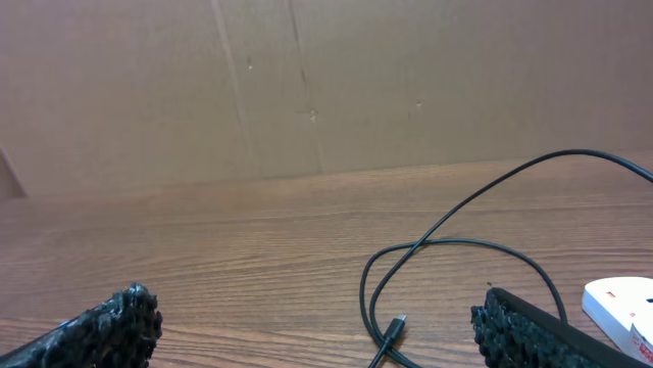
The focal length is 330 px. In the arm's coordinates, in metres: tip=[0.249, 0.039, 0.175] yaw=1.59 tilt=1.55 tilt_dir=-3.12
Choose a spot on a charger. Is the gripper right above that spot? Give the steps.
Charger: at (417, 243)
Spot straight below the gripper: below the picture
Gap right in the picture ≈ 0.082 m
Gap up in the picture ≈ 0.262 m
Picture right, in the arm's axes = (cos(yaw), sin(yaw)) = (cos(1.59), sin(1.59)) = (-0.019, 1.000)
Picture up, in the arm's axes = (-sin(yaw), cos(yaw)) = (-1.000, -0.019)
Move = gap right × picture right + gap up × picture up = 0.082 × (-0.019, 1.000) + 0.262 × (-1.000, -0.019) = (-0.264, 0.077) m
Target = tip + move = (0.249, 0.039) + (-0.264, 0.077) = (-0.015, 0.116) m
Distance to move = √((-0.264)² + 0.077²) = 0.275 m
Lined up (within 0.02 m)? 0.275 ≥ 0.02, so no
